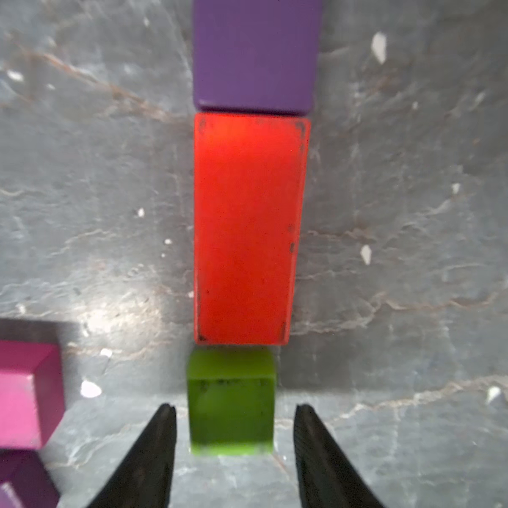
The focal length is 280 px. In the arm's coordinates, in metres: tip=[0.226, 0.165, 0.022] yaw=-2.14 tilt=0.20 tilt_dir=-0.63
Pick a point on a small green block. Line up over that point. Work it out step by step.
Small green block: pixel (230, 399)
Going straight down, the gripper lands at: (241, 417)
Gap right in the picture ≈ -0.003 m
Gap up in the picture ≈ 0.007 m
Picture right, in the arm's axes = (cos(yaw), sin(yaw)) = (cos(-2.14), sin(-2.14)) = (-0.539, -0.842)
Picture up, in the arm's axes = (-sin(yaw), cos(yaw)) = (0.842, -0.539)
Move = gap right * picture right + gap up * picture up = -0.003 * (-0.539, -0.842) + 0.007 * (0.842, -0.539) = (0.008, -0.001) m
Target = tip + move = (0.226, 0.165) + (0.008, -0.001) = (0.234, 0.164) m
Distance to move = sqrt(0.008^2 + (-0.001)^2) = 0.008 m
Already lined up (within 0.02 m)? 0.008 < 0.02, so yes
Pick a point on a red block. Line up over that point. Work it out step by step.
Red block: pixel (248, 228)
Going straight down, the gripper lands at: (241, 417)
Gap right in the picture ≈ 0.002 m
Gap up in the picture ≈ 0.060 m
Picture right, in the arm's axes = (cos(yaw), sin(yaw)) = (cos(-2.14), sin(-2.14)) = (-0.539, -0.842)
Picture up, in the arm's axes = (-sin(yaw), cos(yaw)) = (0.842, -0.539)
Move = gap right * picture right + gap up * picture up = 0.002 * (-0.539, -0.842) + 0.060 * (0.842, -0.539) = (0.049, -0.034) m
Target = tip + move = (0.226, 0.165) + (0.049, -0.034) = (0.275, 0.131) m
Distance to move = sqrt(0.049^2 + (-0.034)^2) = 0.060 m
Already lined up (within 0.02 m)? 0.060 >= 0.02, so no
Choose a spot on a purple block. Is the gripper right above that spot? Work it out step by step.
Purple block: pixel (254, 57)
Going straight down, the gripper lands at: (241, 417)
Gap right in the picture ≈ 0.003 m
Gap up in the picture ≈ 0.098 m
Picture right, in the arm's axes = (cos(yaw), sin(yaw)) = (cos(-2.14), sin(-2.14)) = (-0.539, -0.842)
Picture up, in the arm's axes = (-sin(yaw), cos(yaw)) = (0.842, -0.539)
Move = gap right * picture right + gap up * picture up = 0.003 * (-0.539, -0.842) + 0.098 * (0.842, -0.539) = (0.081, -0.055) m
Target = tip + move = (0.226, 0.165) + (0.081, -0.055) = (0.307, 0.110) m
Distance to move = sqrt(0.081^2 + (-0.055)^2) = 0.098 m
Lined up (within 0.02 m)? 0.098 >= 0.02, so no
